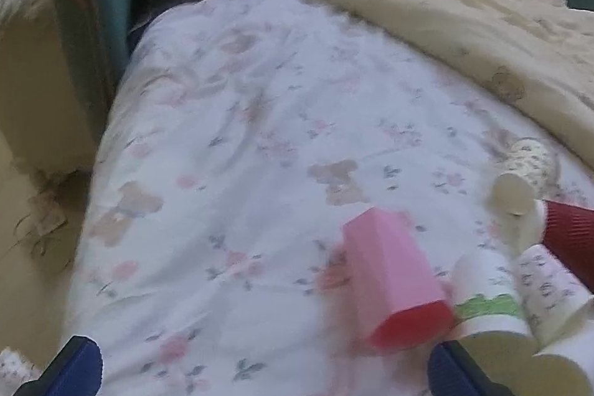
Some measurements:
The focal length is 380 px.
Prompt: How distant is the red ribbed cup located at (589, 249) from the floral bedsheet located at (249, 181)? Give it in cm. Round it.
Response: 34 centimeters

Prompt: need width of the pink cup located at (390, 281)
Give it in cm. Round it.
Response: 6 centimeters

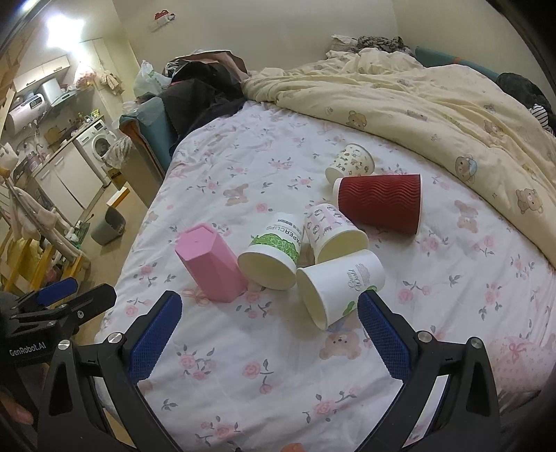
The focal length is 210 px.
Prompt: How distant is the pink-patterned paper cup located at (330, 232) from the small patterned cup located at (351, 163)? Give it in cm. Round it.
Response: 17 centimeters

